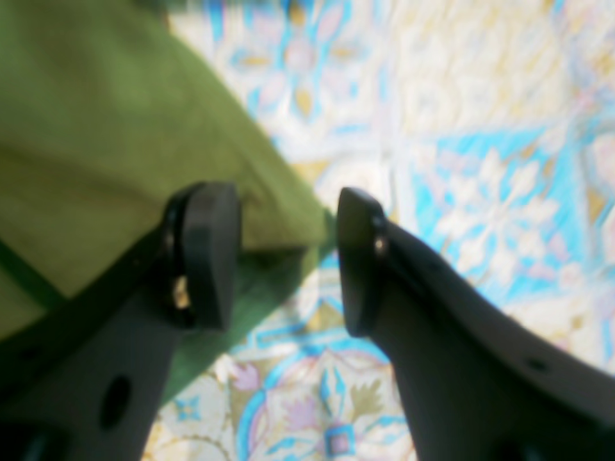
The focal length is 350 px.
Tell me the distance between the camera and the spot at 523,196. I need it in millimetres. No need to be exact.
The depth is 173 mm.
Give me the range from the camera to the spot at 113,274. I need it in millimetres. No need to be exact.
74 mm from the camera.
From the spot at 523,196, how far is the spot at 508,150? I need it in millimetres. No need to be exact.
Roughly 23 mm.
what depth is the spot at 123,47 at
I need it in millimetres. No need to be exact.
Approximately 138 mm.
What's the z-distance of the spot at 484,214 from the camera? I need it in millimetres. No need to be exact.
About 168 mm from the camera.
